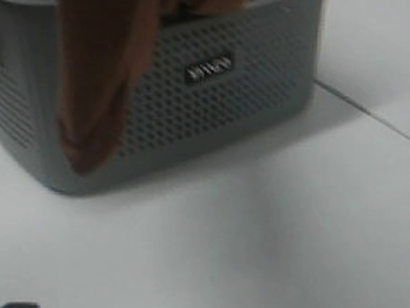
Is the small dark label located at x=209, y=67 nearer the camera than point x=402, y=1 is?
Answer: yes
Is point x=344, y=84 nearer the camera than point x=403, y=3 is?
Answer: yes
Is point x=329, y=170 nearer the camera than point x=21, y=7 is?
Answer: no
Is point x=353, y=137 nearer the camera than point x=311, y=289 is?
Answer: no
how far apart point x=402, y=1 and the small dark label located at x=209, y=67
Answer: 0.496 metres
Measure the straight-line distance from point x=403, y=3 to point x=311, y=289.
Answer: 0.603 metres
